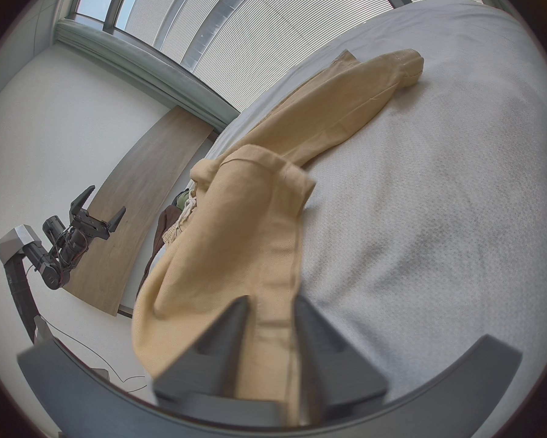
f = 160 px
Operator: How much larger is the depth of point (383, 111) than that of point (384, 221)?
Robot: 0.9 inches
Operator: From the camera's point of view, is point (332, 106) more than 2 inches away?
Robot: yes
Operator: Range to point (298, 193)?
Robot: 3.9 inches
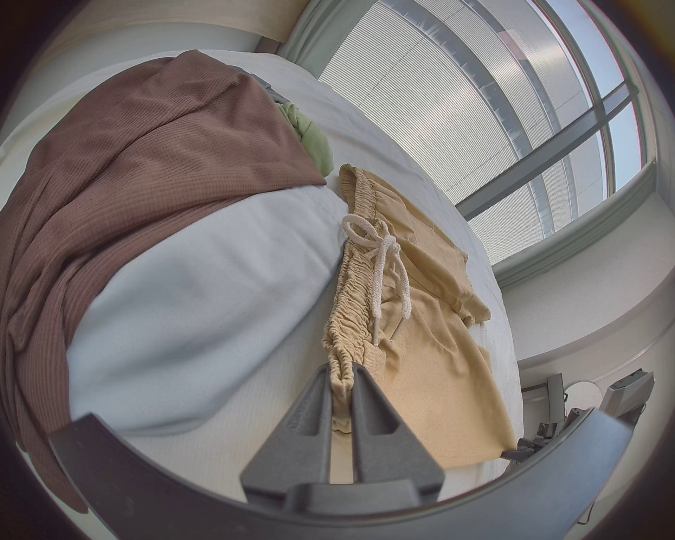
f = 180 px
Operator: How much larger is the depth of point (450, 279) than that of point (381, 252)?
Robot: 3.9 inches
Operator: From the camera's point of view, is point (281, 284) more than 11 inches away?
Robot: no
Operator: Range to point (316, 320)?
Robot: 5.8 inches
